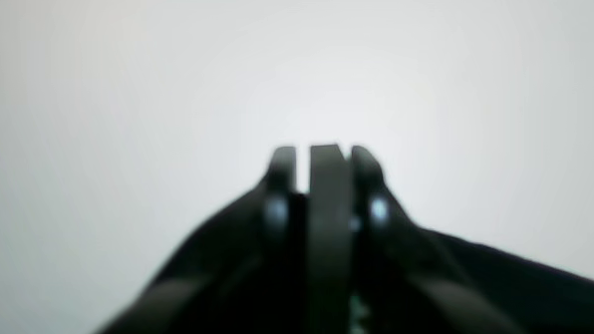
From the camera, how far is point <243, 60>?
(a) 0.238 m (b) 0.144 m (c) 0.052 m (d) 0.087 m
a
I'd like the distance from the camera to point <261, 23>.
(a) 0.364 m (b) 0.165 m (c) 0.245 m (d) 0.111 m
c
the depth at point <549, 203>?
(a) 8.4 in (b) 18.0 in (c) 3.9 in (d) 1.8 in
a
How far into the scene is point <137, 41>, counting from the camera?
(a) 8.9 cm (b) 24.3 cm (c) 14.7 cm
b
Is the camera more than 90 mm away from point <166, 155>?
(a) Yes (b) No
a
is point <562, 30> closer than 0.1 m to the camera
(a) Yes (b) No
b
